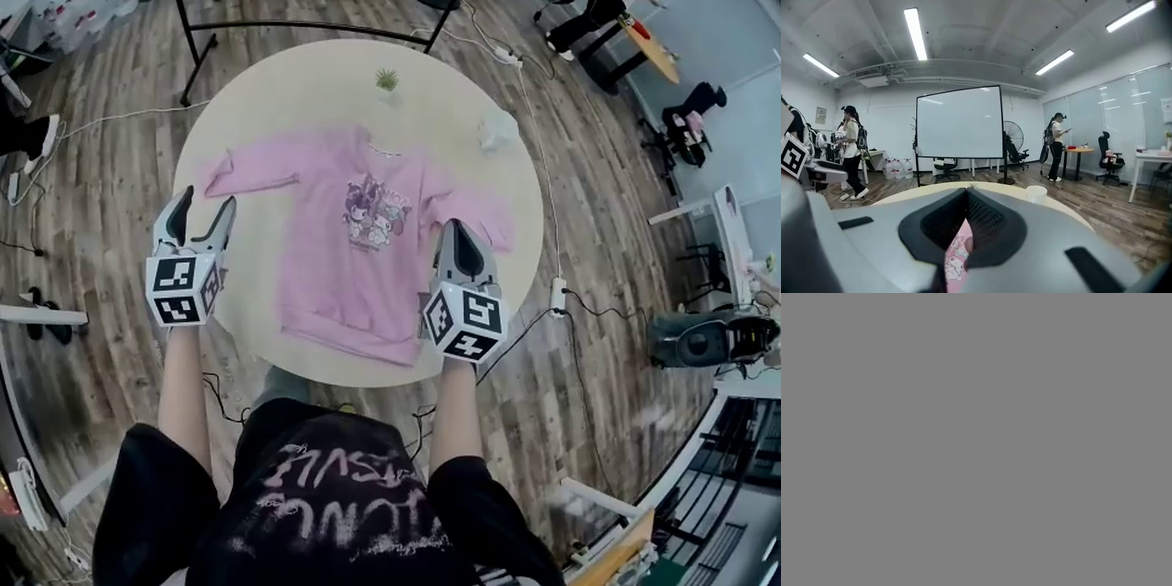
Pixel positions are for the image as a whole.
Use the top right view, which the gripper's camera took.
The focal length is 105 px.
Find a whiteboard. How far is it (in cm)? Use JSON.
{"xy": [959, 122], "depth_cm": 131.5}
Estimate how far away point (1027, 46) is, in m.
2.281
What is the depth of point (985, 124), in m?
1.245
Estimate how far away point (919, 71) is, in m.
2.964
